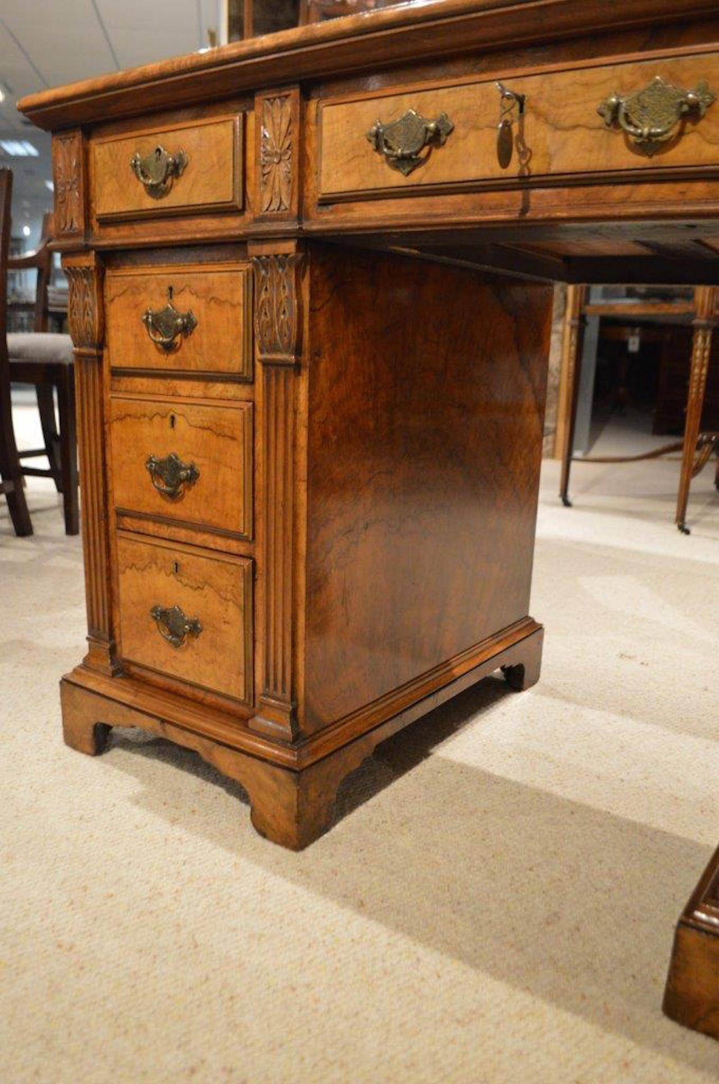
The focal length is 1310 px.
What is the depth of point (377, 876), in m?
1.429
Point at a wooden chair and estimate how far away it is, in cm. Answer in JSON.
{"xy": [48, 377], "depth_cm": 282.1}
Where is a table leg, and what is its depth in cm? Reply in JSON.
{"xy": [572, 378], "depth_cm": 351.7}
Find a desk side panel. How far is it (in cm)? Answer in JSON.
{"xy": [415, 470], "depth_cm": 160.5}
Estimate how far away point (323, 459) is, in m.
1.447
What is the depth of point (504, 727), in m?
1.787
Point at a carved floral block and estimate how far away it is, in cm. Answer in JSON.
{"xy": [277, 153], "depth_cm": 136.8}
